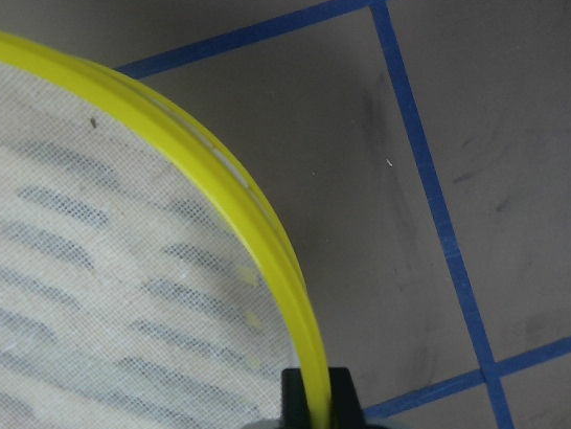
1. The point at column 207, row 405 closer than the point at column 212, row 192?
no
2. Compute the depth of the point at column 520, row 427 in camera coordinates. (in cm) Reply in plain English.
30.2 cm, roughly.
3. Roughly how far is the point at column 520, row 427 from the point at column 423, row 61 in the actual scene (cm)? Reply in plain English.
I get 23.4 cm.
4. distance camera the point at column 93, row 393
(in cm) Reply in plain English.
The depth is 16.0 cm.
5. Report the depth value at the point at column 416, row 208. (in cm) Reply in plain English.
It's 29.1 cm away.
6. Camera-to-point at column 423, row 61 range (cm)? Reply in plain English.
Maybe 28.7 cm.
7. From the camera, how far is the point at column 463, row 125 (cm)? Reply in plain English.
Its depth is about 29.0 cm.
8. Taking depth into account, what's the distance between the point at column 93, row 393 and the point at column 207, row 405 (cm)? Reply in plain English.
Best guess: 3.8 cm.
